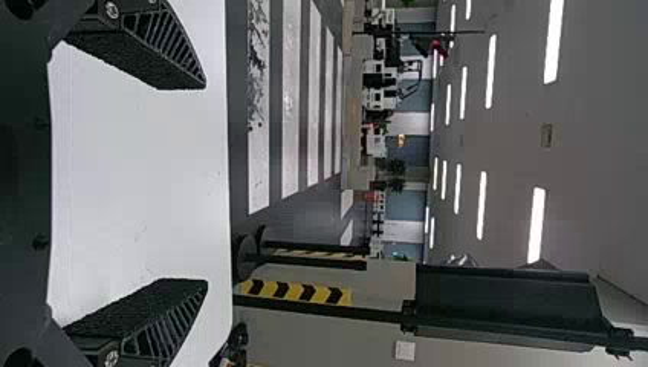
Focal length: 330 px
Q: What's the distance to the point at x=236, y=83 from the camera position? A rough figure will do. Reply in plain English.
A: About 2.2m.
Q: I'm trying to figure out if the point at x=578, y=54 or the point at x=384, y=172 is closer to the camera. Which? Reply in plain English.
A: The point at x=578, y=54 is nearer the lens.
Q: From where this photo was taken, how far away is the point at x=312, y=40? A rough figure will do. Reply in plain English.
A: I'd say 4.0m.
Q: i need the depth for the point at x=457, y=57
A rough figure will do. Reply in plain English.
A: It's roughly 9.0m from the lens.
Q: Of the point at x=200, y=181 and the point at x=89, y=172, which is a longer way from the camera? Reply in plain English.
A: The point at x=200, y=181 is farther.
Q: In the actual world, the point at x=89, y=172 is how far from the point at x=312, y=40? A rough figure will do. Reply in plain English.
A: 4.1m or so.
